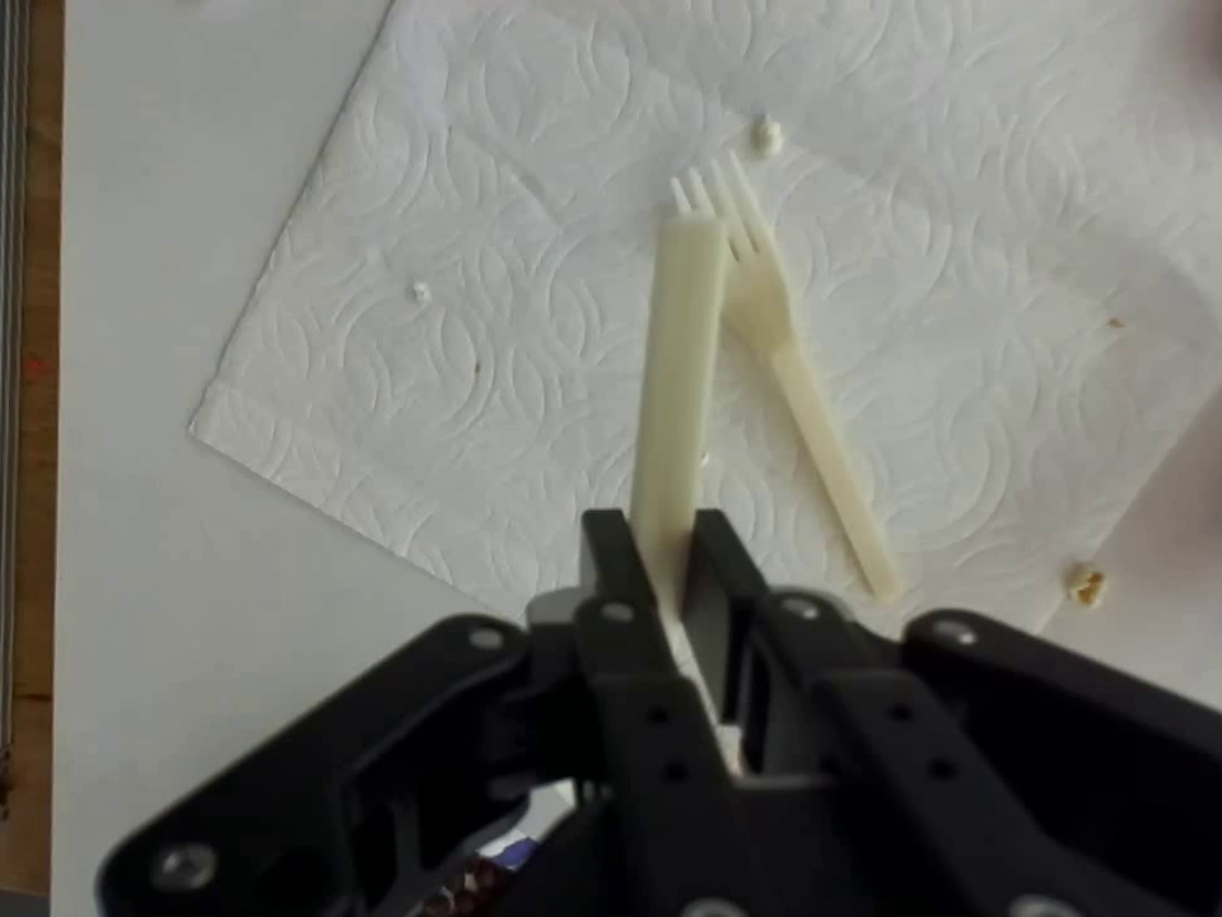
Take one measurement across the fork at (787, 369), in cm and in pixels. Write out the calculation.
True size ≈ 14.3 cm
Edge pixels: (710, 187), (886, 598)
Apparent size = √((886 - 710)² + (598 - 187)²) = 447 px
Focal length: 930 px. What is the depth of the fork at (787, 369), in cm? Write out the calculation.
Depth = focal length × true size / apparent size = 930 × 14.3 / 447 = 29.8 cm
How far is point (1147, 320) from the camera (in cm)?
28.0
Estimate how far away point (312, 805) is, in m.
0.091
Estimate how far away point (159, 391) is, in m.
0.330
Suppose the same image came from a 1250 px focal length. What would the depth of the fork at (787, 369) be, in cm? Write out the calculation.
Depth = focal length × true size / apparent size = 1250 × 14.3 / 447 = 40.0 cm
